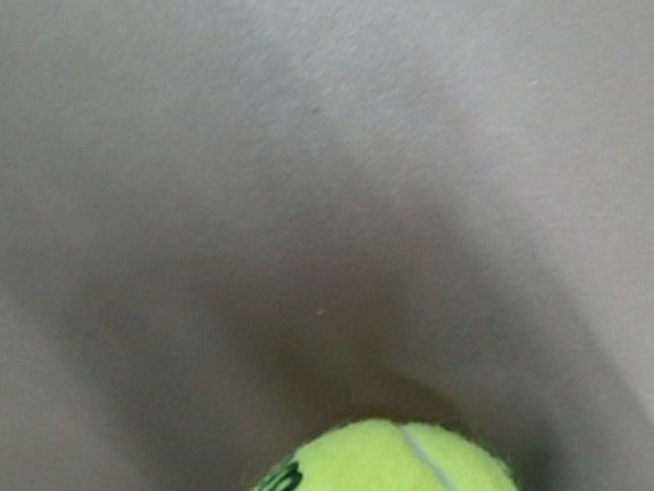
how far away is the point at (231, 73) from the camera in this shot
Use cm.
Roughly 16.5 cm
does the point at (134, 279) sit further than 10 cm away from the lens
Yes
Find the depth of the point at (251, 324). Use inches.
Roughly 6.8 in
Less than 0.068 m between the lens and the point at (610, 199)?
No
